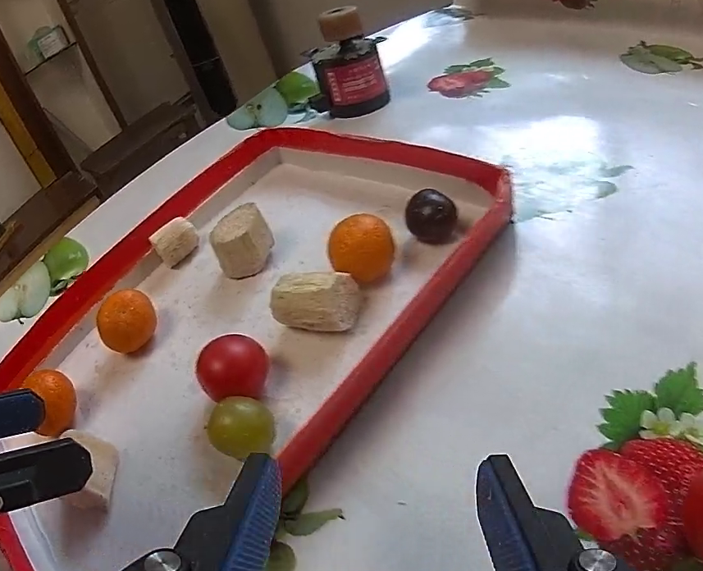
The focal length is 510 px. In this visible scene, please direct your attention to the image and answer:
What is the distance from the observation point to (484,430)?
184mm

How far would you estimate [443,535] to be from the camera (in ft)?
0.521

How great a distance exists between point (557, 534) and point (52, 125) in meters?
2.191

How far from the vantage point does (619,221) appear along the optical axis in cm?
24.4

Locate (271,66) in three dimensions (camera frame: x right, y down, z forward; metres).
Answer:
(-0.341, -0.934, 1.985)

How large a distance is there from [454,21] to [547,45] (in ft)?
0.465

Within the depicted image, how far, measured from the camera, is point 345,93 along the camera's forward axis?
399 mm

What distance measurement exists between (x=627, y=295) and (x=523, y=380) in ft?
0.225

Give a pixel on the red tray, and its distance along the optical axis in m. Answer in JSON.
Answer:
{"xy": [387, 346], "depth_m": 0.194}

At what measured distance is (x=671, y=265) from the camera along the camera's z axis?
0.213 meters

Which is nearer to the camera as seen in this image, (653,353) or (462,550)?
(462,550)

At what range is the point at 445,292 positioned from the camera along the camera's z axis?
219mm

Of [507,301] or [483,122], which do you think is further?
[483,122]

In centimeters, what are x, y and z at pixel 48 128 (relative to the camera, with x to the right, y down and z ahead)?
(-120.7, -65.4, 169.2)

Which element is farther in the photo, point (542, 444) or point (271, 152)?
point (271, 152)

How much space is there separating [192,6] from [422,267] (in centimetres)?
183.8

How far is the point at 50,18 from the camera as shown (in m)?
1.551

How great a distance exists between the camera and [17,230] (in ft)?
5.388
